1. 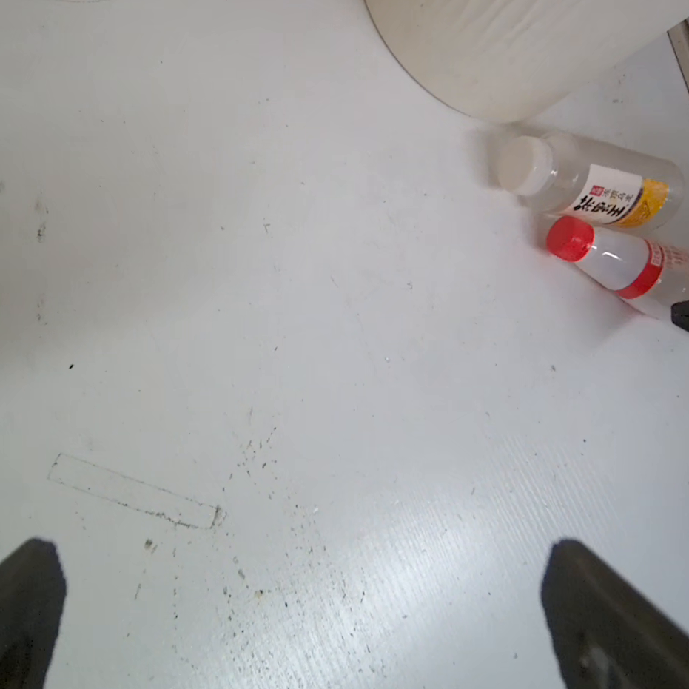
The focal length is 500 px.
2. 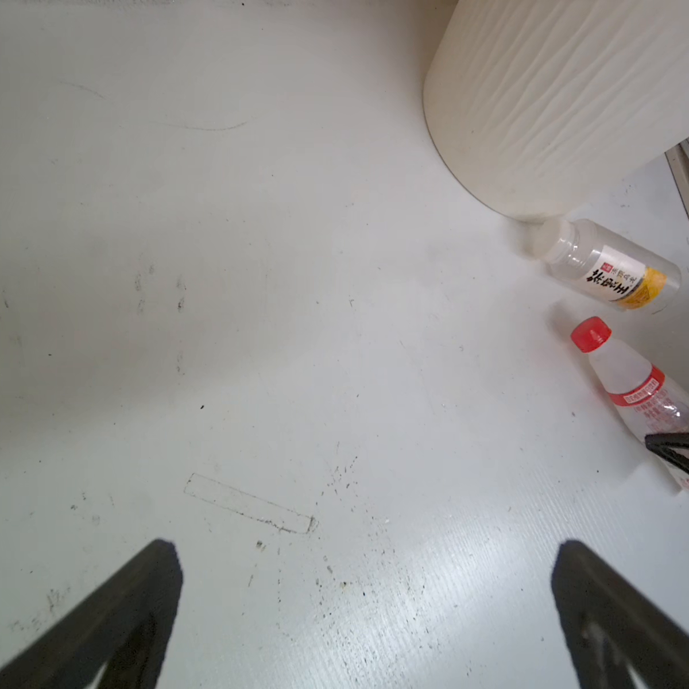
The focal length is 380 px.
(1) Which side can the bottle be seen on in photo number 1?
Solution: right
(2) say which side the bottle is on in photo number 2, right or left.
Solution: right
